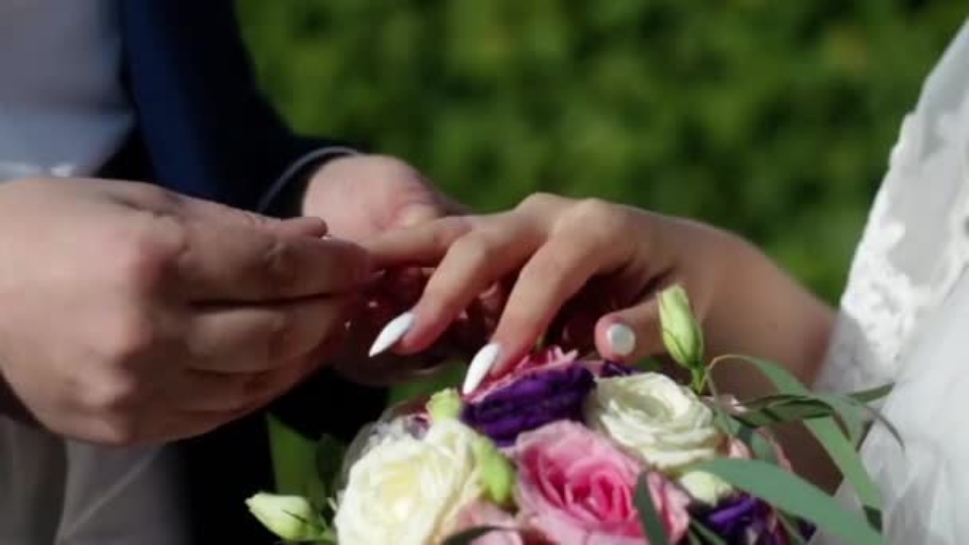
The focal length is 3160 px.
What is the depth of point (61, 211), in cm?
127.7
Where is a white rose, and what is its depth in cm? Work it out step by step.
Pixel: (654, 419)
Endpoints: (590, 394), (717, 446)
Span in the image = √((717 - 590)² + (446 - 394)²) = 137 px
True span ≈ 5.3 cm
Depth = focal length × true span / span in the image = 3160 × 5.3 / 137 = 122.2 cm
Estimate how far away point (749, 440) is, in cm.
122.2
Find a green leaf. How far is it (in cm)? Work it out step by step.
Pixel: (824, 435)
Endpoints: (745, 356), (880, 526)
Span in the image = √((880 - 745)² + (526 - 356)²) = 217 px
True span ≈ 8.5 cm
Depth = focal length × true span / span in the image = 3160 × 8.5 / 217 = 123.8 cm
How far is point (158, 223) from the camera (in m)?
1.25
